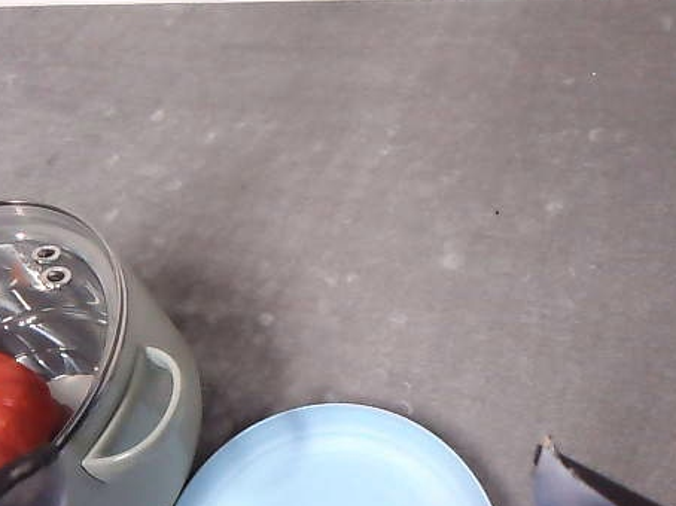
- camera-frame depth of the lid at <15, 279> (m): 0.45
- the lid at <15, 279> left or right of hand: left
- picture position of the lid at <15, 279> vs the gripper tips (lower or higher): higher
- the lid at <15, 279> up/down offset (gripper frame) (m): down: 0.06
